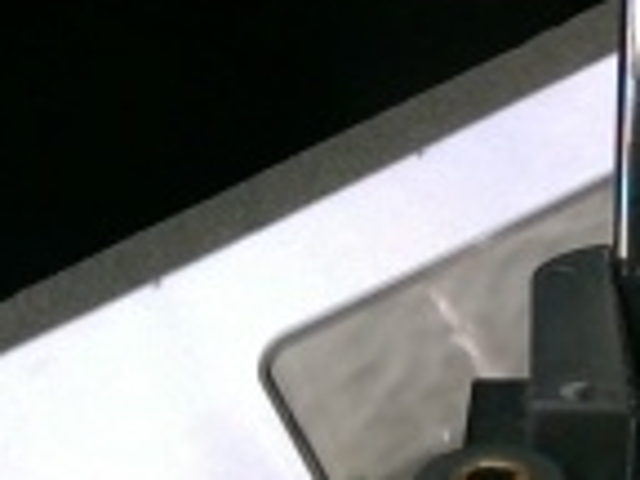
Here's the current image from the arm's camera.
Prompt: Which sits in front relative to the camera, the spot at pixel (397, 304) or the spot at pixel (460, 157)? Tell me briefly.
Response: The spot at pixel (397, 304) is in front.

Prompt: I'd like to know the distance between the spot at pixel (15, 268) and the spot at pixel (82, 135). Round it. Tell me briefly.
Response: They're about 21 cm apart.

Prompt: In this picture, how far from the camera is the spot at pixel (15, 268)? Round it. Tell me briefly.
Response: Close to 138 cm.

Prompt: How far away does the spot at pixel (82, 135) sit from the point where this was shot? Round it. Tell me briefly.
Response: About 131 cm.

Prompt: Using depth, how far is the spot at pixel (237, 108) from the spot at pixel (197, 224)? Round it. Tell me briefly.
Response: Around 20 cm.

